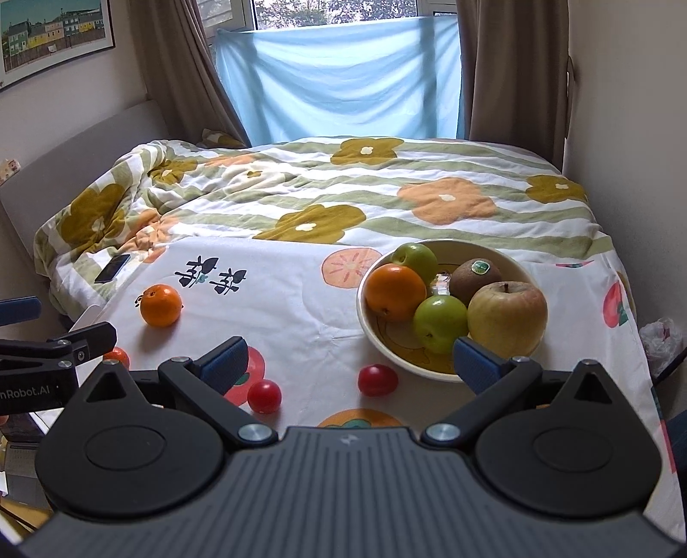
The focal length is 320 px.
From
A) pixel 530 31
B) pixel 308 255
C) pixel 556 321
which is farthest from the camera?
pixel 530 31

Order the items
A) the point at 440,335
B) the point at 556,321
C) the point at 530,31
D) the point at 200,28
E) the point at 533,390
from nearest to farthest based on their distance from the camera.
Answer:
the point at 533,390 → the point at 440,335 → the point at 556,321 → the point at 530,31 → the point at 200,28

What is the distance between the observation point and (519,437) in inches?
1.98

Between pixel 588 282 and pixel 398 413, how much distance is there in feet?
0.992

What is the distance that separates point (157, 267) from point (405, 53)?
1447mm

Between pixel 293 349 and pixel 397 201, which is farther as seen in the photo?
pixel 397 201

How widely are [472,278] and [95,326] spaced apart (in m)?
0.332

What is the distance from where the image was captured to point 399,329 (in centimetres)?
31.7

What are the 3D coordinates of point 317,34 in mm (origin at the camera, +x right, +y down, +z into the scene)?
(-150, -1159, 1291)

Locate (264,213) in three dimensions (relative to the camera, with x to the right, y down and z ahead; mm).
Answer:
(-256, -162, 954)

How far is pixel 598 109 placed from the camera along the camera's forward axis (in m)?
0.808

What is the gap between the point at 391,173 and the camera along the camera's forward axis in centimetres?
104.6

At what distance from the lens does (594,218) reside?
2.303 feet

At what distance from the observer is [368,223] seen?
2.605ft

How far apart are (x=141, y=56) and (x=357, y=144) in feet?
4.630

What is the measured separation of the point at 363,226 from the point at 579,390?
2.402 ft

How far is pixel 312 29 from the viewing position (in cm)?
127.7

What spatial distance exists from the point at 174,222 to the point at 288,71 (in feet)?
3.349

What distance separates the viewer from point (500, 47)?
3.309 feet

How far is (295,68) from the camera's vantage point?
4.667 ft

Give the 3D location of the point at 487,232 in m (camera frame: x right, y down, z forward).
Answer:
(0.352, -0.083, 0.748)

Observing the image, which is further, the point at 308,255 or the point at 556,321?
the point at 308,255

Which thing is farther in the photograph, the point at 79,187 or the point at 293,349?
the point at 79,187
